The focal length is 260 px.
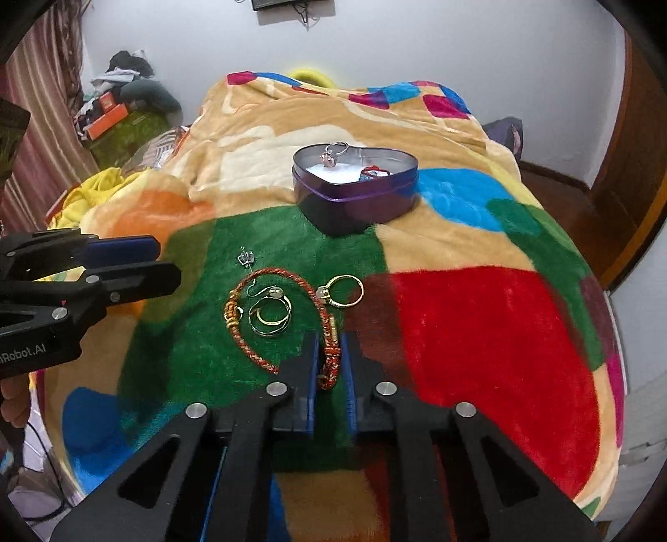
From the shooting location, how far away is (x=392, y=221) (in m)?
0.173

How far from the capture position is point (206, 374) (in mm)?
107

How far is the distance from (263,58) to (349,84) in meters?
0.511

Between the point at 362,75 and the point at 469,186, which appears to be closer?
the point at 469,186

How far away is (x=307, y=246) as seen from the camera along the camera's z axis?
164 mm

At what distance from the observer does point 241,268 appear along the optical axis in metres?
0.156

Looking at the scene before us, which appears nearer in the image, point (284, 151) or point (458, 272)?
point (458, 272)

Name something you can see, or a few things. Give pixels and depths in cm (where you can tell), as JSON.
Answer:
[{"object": "purple heart-shaped tin", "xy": [354, 196], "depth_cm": 14.9}, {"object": "gold ring", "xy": [342, 290]}, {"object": "red-gold braided bracelet", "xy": [283, 275]}, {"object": "small silver charm", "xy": [246, 258], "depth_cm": 16.0}]

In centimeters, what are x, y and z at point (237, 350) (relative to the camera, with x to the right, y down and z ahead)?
(-4.2, 3.6, 11.6)

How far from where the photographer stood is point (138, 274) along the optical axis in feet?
0.327

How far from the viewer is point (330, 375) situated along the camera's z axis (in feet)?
0.352

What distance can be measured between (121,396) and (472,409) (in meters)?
0.155

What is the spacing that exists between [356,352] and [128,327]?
0.428 feet

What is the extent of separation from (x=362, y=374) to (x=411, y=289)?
0.062 metres

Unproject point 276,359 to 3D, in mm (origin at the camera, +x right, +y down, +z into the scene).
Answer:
(-22, 39, 114)

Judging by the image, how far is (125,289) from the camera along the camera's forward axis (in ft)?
0.296

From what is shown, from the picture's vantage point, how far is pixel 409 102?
54.4 cm

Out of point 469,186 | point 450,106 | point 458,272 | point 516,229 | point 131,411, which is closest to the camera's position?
point 131,411
